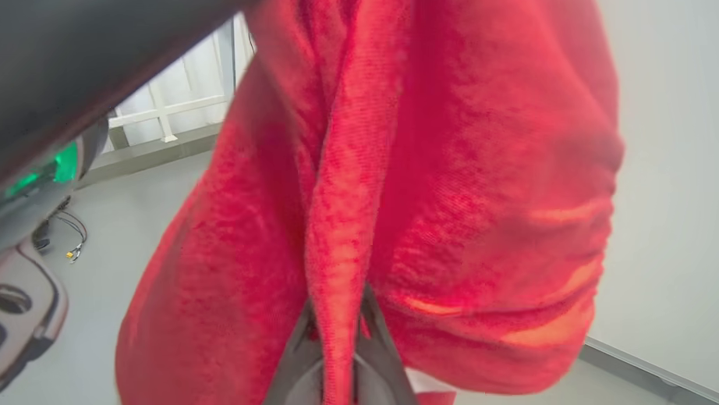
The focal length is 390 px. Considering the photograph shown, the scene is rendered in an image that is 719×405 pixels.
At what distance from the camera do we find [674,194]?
1.865 ft

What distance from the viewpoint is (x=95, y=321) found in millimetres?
654

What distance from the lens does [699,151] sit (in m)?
0.537

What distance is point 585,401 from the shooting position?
0.591 m

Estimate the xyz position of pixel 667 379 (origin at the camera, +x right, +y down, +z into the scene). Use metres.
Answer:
(0.528, 0.301, 0.629)

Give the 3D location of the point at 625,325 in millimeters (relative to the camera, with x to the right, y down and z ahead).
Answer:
(464, 214, 660)

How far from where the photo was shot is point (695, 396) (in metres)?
0.609

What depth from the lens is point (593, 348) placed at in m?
0.704

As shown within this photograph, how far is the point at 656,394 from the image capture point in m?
0.632

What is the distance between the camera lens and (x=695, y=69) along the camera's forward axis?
521 millimetres

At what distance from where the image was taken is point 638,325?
2.112 feet

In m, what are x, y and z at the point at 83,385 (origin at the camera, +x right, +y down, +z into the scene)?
(-0.440, 0.289, 0.541)
